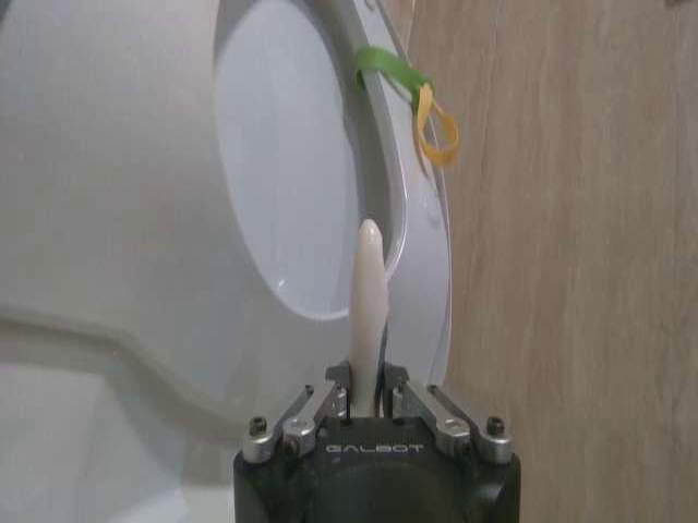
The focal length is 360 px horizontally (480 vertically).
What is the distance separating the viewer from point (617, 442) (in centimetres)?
50.7

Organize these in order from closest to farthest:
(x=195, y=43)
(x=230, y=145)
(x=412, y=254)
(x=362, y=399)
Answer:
(x=362, y=399) < (x=195, y=43) < (x=230, y=145) < (x=412, y=254)

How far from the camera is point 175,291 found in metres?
0.21

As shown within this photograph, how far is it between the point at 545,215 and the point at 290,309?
0.57 m

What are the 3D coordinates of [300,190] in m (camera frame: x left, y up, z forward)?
(0.052, 0.057, 0.359)

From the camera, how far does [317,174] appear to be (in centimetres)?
37.9

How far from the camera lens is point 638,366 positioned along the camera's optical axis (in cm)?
50.9

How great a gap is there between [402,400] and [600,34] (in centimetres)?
76.3

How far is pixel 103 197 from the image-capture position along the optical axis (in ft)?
0.62

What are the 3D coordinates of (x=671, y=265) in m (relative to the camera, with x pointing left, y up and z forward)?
(-0.469, -0.001, 0.510)

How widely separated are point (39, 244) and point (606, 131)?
2.503 ft

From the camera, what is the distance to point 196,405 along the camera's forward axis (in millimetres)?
240

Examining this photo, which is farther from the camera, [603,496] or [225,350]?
[603,496]

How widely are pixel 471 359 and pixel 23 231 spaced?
2.186 feet

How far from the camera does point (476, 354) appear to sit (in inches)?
26.95

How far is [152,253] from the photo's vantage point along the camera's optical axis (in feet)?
0.67

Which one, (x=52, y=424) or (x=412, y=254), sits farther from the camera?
(x=412, y=254)

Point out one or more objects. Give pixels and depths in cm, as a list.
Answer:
- lid (110,163): 19.2 cm
- white handle (368,295): 18.2 cm
